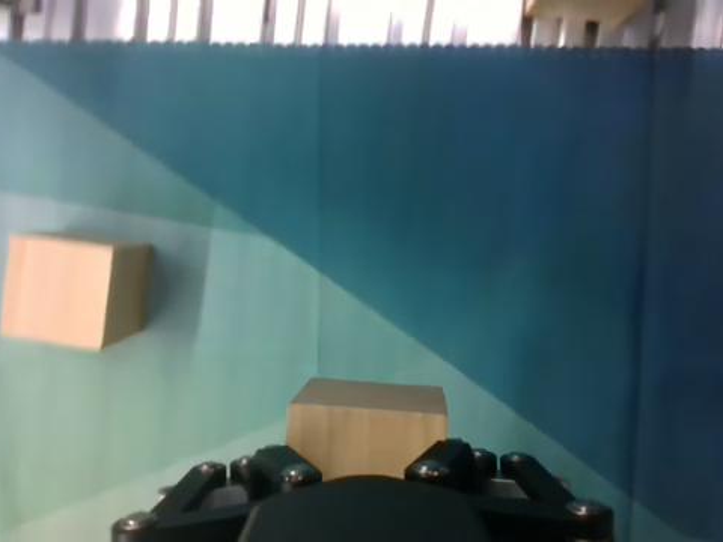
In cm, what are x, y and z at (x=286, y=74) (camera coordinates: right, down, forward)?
(-4.7, -12.4, 42.9)

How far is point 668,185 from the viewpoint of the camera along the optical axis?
42.4cm

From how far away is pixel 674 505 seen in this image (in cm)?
44.3

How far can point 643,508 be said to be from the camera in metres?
0.444

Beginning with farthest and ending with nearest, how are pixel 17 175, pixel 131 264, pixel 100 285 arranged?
pixel 17 175
pixel 131 264
pixel 100 285

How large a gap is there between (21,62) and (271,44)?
0.160 m

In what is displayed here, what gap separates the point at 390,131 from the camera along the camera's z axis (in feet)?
1.409

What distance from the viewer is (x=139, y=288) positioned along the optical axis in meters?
0.436

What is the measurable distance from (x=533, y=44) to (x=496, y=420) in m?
0.241

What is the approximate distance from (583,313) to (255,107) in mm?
247

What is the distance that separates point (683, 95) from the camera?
0.419 meters

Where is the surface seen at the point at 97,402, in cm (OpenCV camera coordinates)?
(-17.4, 8.7, 45.5)

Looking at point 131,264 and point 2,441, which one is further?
point 2,441

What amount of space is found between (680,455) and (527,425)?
10.0 centimetres

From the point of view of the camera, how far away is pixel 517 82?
1.387 ft

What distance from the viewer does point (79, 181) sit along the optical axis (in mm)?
442

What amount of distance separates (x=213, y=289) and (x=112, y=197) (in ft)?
0.286

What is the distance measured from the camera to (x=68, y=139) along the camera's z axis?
1.443 ft

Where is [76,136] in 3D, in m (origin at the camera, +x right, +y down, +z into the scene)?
(-0.182, -0.086, 0.440)

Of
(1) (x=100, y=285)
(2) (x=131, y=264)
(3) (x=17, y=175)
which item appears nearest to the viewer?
(1) (x=100, y=285)

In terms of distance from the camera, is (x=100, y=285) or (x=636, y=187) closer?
(x=100, y=285)

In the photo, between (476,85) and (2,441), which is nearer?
(476,85)

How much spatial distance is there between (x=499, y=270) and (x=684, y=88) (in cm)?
15.9
